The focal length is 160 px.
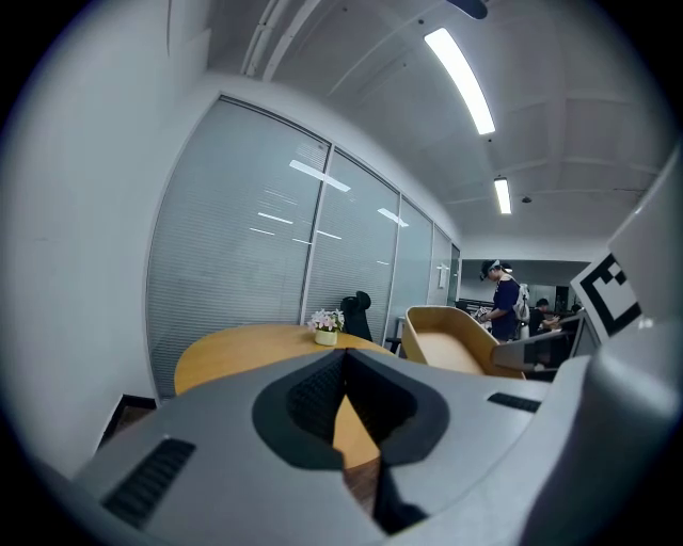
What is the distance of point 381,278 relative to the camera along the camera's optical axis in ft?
5.659

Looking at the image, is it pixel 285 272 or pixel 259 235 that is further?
pixel 285 272

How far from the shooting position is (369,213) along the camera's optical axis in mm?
1574

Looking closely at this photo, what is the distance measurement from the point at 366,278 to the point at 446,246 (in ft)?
8.101

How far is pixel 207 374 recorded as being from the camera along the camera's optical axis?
35.7cm

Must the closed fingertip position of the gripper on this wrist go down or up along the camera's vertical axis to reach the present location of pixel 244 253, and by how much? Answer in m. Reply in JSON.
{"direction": "up", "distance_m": 0.185}

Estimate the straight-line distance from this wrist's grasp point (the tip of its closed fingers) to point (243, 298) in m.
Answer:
1.058

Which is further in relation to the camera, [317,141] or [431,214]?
[431,214]

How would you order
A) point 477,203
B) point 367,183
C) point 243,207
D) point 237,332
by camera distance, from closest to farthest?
point 237,332 → point 243,207 → point 367,183 → point 477,203

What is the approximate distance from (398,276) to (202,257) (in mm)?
1901

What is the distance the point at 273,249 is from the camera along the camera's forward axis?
3.425 ft

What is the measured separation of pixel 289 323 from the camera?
1.140 meters

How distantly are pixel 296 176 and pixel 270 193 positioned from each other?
0.837ft

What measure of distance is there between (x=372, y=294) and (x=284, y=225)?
1.085 metres

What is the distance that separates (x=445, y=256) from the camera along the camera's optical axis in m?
2.974

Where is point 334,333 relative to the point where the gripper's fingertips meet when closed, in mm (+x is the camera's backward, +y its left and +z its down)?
(-736, 57, 272)

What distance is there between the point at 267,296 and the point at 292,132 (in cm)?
131.3

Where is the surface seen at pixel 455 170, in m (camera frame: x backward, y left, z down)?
(-2.256, -2.008, -1.873)

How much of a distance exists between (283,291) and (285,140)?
1.178m

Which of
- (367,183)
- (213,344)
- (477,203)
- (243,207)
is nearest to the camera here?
(213,344)

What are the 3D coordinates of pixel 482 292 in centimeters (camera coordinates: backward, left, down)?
(-341.3, -362.9, 49.4)

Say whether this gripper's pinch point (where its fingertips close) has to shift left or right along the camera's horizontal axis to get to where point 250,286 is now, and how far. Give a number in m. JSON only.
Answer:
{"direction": "left", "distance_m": 0.614}

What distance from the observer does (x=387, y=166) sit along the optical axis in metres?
1.753

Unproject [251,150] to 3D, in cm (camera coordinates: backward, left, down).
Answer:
(-86.9, 64.2, -86.0)

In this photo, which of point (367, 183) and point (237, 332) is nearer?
point (237, 332)

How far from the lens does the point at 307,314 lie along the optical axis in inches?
48.04

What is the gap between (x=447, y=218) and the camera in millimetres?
3035
